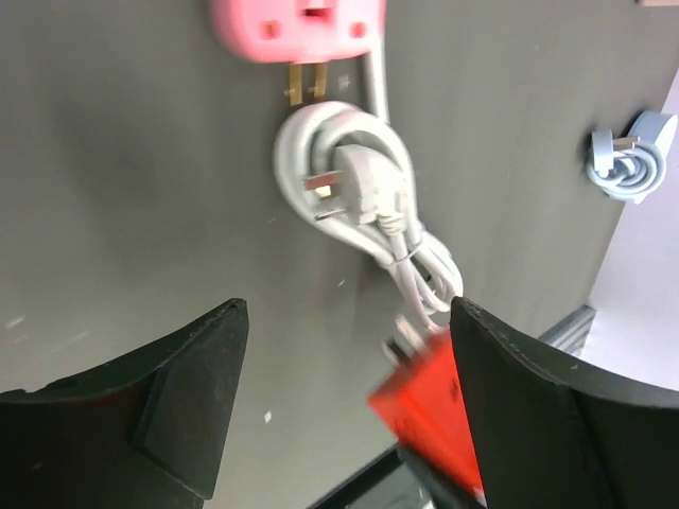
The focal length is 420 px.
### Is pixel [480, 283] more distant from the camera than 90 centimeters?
Nope

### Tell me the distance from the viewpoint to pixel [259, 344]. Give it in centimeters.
21.5 centimeters

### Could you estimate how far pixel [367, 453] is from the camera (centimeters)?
34.6 centimeters

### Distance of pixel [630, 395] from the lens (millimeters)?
66 millimeters

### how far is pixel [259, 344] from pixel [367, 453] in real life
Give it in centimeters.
18.9 centimeters

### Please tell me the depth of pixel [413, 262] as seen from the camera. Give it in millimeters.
244 millimeters

